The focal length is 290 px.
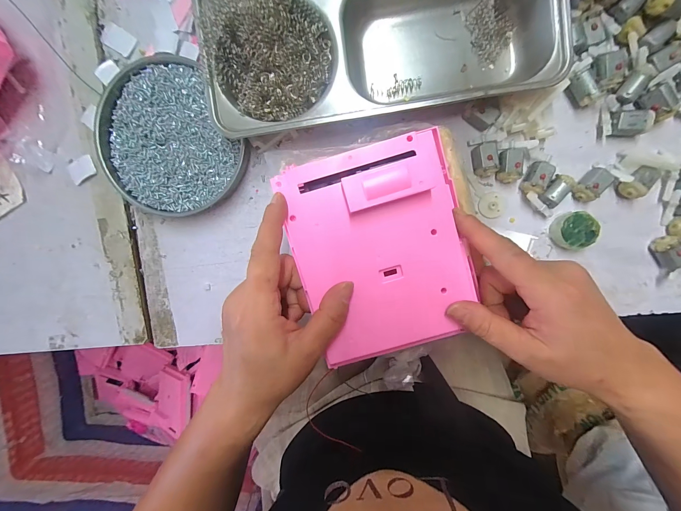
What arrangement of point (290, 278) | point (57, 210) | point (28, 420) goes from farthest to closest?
point (28, 420)
point (57, 210)
point (290, 278)

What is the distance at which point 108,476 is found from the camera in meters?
0.91

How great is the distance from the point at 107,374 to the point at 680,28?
4.510ft

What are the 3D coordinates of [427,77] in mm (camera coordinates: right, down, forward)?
(78, -159, 263)

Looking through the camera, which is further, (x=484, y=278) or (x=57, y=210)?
(x=57, y=210)

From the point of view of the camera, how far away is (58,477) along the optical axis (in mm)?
859

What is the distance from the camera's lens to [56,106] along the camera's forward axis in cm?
28.2

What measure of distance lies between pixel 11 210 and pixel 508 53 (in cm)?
49.8

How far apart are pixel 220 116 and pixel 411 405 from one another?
1.127 ft

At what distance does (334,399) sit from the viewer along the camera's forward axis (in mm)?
360

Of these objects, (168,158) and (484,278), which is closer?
(484,278)

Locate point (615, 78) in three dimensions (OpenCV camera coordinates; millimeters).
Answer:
(229, -148, 244)

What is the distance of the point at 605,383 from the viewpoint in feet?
0.61

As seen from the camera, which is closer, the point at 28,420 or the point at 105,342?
the point at 105,342

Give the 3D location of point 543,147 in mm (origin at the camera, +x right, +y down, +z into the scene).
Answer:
(186, -99, 268)

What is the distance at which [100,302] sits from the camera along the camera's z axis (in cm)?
30.4

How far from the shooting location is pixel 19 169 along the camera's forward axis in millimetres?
287

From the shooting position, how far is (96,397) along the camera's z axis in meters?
1.03

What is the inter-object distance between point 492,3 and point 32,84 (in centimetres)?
43.0

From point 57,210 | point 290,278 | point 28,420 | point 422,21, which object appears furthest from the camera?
point 28,420

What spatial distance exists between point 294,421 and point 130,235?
0.933 ft

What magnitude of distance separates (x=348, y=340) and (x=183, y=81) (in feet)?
0.88

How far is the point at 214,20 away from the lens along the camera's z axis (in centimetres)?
23.0
